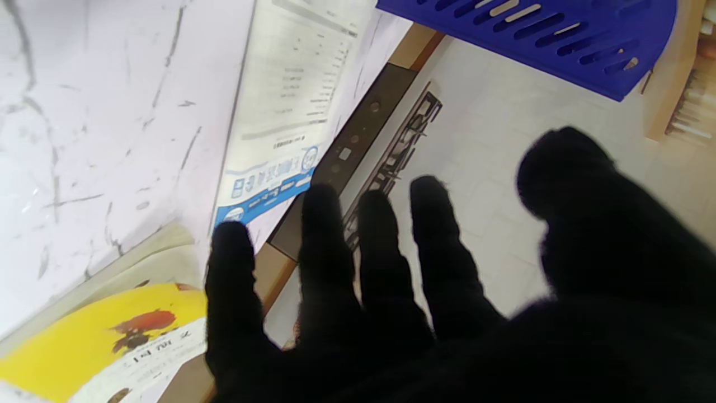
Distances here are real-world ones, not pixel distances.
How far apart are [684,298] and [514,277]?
2.037 feet

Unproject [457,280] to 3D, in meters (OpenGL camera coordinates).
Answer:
(0.037, -0.027, -0.103)

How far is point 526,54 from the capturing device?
0.28 m

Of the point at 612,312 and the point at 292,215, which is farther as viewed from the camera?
the point at 292,215

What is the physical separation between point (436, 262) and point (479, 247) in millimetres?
551

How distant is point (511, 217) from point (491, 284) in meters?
0.14

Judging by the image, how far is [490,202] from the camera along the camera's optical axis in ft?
2.00

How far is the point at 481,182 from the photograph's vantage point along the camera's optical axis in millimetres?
614

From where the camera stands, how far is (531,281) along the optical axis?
58.8 cm

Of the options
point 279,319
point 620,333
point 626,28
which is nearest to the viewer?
point 620,333

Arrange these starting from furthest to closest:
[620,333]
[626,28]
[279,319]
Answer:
[279,319] → [626,28] → [620,333]

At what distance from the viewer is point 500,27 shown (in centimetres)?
27.8

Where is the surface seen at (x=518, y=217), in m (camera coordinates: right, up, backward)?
(0.334, -0.030, -0.600)

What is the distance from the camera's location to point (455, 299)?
98mm

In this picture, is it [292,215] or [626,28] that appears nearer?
[626,28]

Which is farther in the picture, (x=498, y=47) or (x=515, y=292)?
(x=515, y=292)

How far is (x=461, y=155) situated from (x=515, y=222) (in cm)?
17.0

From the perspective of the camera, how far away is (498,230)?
60.5cm

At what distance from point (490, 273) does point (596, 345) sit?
0.61m

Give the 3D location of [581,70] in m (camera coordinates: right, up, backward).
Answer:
(0.198, 0.112, -0.257)

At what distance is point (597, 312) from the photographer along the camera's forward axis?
0.05 metres

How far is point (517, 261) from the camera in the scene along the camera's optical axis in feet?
1.95

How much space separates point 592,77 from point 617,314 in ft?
0.95
